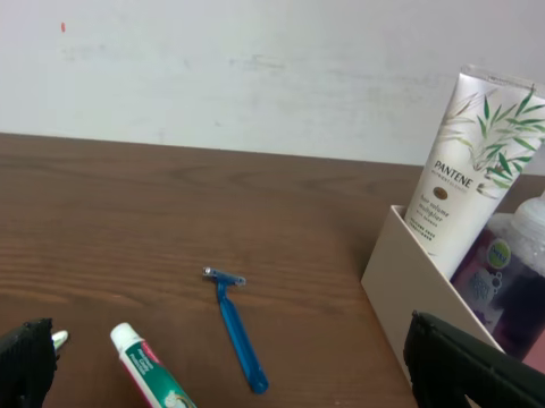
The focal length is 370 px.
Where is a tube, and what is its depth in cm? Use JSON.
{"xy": [504, 112], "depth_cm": 23.3}
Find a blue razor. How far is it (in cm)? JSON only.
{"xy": [224, 279], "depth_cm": 35.2}
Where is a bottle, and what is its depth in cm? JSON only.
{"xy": [519, 273], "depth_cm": 25.7}
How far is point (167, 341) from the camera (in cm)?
29.1
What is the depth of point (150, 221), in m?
0.43
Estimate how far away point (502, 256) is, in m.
0.26
